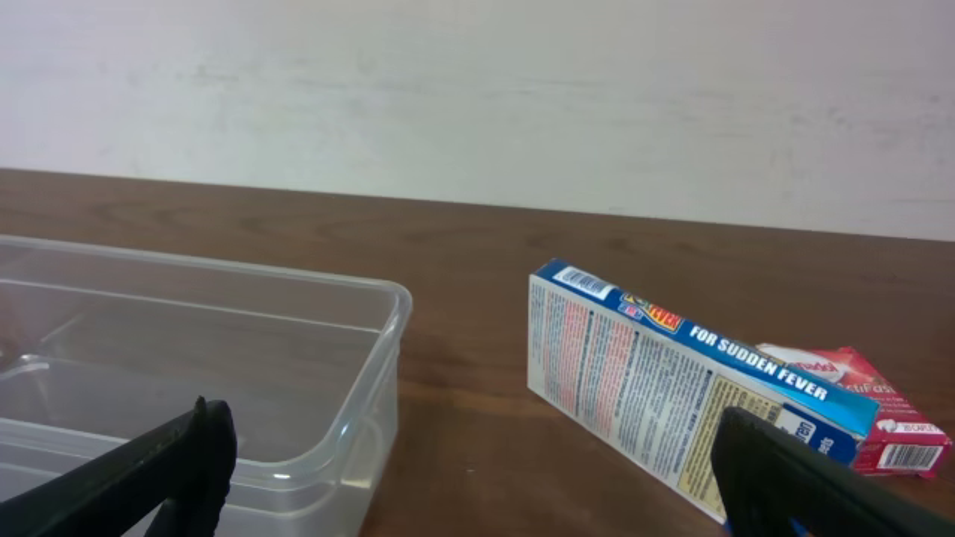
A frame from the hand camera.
<question>In the wrist cam, what up/down offset separates the end effector's pointing axis from the red box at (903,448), in inches?</question>
<answer>5.4 in down</answer>
<question>How far to the side of the end effector does the red box lie, in inches?</question>
<answer>9.7 in right</answer>
<question>how far do I still have to push forward to be even with the red box
I need it in inches.</question>
<answer>about 5.4 in</answer>
